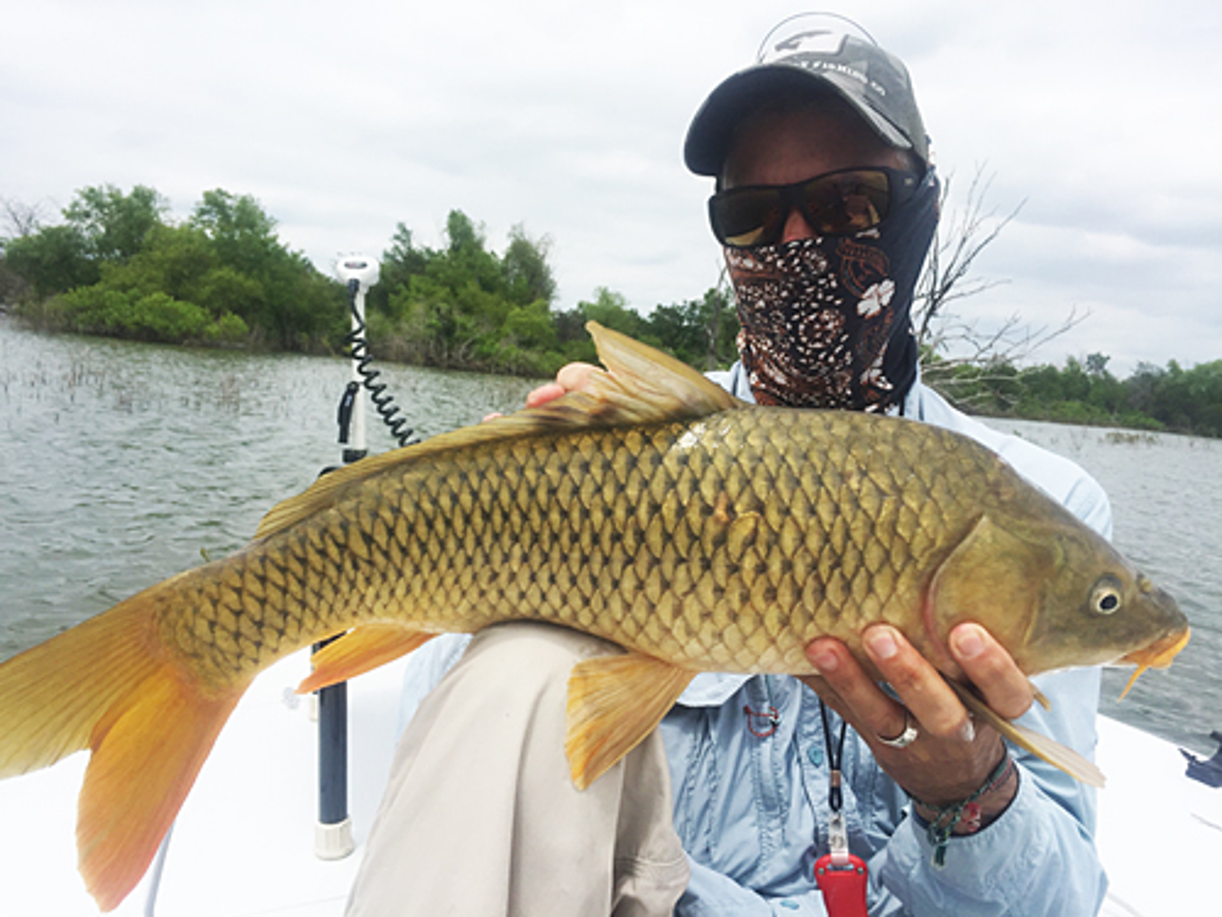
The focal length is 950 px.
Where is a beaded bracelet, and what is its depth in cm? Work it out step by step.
Location: (961, 813)
Edge pixels: (929, 842), (1013, 761)
Apparent span = √((1013 - 929)² + (842 - 761)²) = 117 px
Real span ≈ 7.0 cm
Distance from the camera = focal length × real span / apparent span = 950 × 7.0 / 117 = 56.8 cm
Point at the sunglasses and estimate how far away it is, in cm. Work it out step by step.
Location: (812, 201)
Edge pixels: (709, 221), (917, 184)
Apparent span = √((917 - 709)² + (221 - 184)²) = 211 px
Real span ≈ 16.2 cm
Distance from the camera = focal length × real span / apparent span = 950 × 16.2 / 211 = 72.9 cm
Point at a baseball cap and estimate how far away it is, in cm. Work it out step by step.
Location: (810, 74)
Edge pixels: (697, 113), (910, 79)
Apparent span = √((910 - 697)² + (113 - 79)²) = 216 px
Real span ≈ 16.5 cm
Distance from the camera = focal length × real span / apparent span = 950 × 16.5 / 216 = 72.6 cm
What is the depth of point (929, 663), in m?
0.52
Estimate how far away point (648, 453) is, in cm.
53.0
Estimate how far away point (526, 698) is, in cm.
50.6
